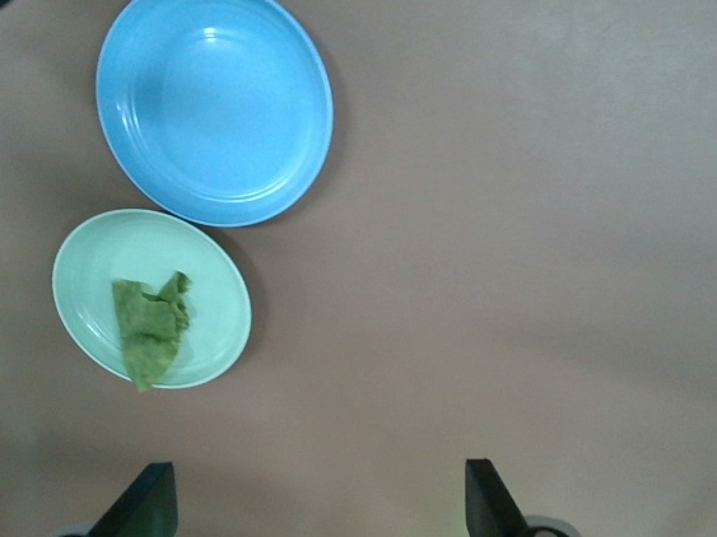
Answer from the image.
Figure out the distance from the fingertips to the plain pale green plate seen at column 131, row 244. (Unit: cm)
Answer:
39.8 centimetres.
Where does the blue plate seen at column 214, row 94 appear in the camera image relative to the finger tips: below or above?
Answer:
Above.
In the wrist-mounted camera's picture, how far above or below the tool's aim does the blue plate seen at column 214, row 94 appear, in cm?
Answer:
Up: 19.6 centimetres.
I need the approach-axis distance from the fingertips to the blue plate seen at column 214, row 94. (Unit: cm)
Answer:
28.6 centimetres.
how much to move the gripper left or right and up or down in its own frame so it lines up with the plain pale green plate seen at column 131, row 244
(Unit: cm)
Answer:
Left: 20.7 centimetres; up: 6.5 centimetres.
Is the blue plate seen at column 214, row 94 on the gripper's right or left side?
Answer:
Left.
